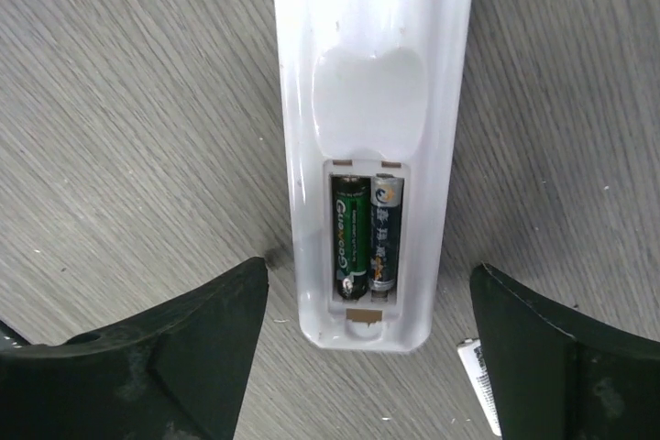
<question>Tell me the width of the battery @ [350, 192] in the real world. (in mm)</question>
<answer>about 11 mm</answer>
